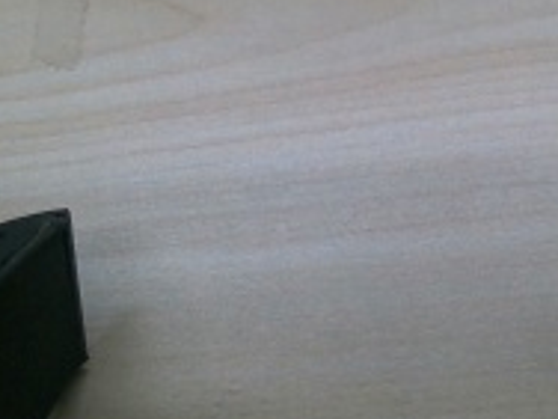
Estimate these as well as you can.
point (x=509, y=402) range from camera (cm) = 9
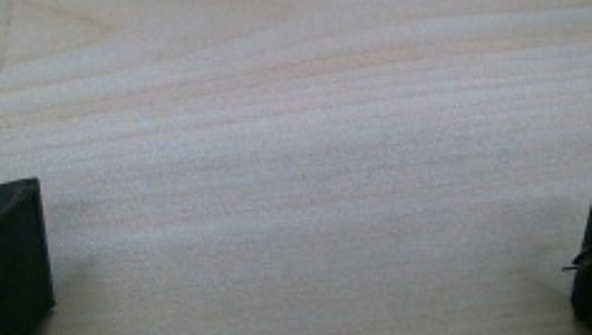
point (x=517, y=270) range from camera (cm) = 10
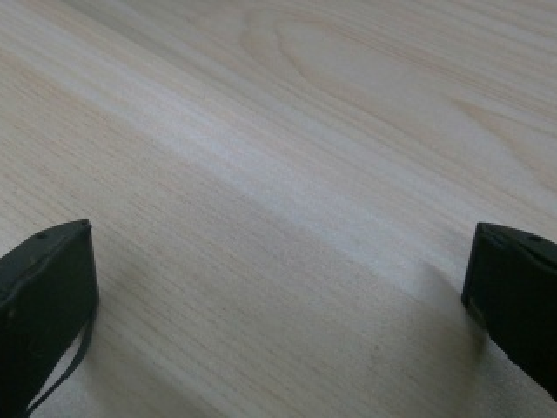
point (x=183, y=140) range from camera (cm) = 12
